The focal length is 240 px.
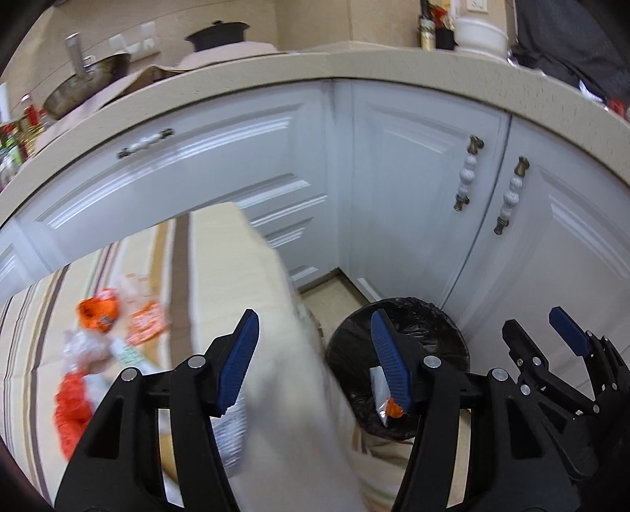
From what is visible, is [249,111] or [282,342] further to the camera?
[249,111]

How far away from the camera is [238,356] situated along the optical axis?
0.294 feet

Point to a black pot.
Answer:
(216, 33)

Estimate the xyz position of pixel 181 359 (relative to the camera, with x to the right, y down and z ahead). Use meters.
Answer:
(-0.114, 0.088, 0.169)

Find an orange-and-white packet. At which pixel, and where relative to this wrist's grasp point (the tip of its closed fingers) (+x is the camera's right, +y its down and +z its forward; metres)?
(147, 321), offset (-0.160, 0.028, 0.053)

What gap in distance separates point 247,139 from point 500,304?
1.908ft

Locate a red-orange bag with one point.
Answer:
(73, 410)

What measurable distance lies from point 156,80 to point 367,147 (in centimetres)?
50.2

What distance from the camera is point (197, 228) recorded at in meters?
0.307

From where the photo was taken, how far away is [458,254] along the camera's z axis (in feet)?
1.251

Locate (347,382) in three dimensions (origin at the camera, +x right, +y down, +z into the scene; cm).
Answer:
(6.0, 24.5, 42.1)

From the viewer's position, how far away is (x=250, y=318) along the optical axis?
4.50 inches

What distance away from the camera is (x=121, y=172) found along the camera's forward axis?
1.124ft

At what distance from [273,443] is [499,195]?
385mm

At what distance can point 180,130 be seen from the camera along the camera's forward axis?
1.204ft

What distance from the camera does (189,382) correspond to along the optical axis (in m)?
0.062

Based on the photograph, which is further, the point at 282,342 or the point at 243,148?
the point at 243,148

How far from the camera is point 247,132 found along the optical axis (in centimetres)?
44.8

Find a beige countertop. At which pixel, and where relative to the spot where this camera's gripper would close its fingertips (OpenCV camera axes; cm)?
[353,66], offset (7.2, -39.7, 23.1)

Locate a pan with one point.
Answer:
(86,83)

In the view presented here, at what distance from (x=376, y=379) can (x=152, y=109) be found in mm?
651

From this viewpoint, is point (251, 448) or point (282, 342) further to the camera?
point (282, 342)

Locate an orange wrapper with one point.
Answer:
(98, 311)
